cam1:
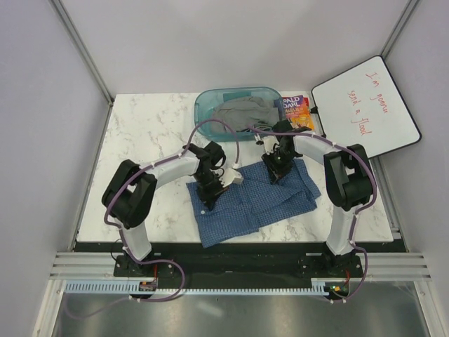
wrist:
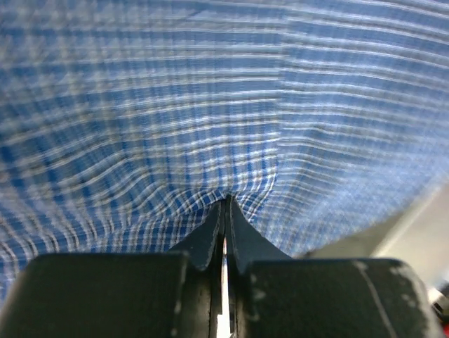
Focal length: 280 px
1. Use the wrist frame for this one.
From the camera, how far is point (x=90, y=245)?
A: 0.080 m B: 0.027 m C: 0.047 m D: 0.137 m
D
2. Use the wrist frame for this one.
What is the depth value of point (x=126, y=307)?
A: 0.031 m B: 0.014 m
A
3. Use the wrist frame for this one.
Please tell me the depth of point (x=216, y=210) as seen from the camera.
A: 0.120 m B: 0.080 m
A
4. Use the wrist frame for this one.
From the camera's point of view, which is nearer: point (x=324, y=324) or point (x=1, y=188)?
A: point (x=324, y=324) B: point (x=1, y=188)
A
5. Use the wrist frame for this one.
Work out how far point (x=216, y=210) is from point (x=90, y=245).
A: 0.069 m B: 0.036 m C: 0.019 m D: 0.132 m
A
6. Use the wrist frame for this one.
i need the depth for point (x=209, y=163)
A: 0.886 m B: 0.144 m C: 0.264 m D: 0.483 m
B
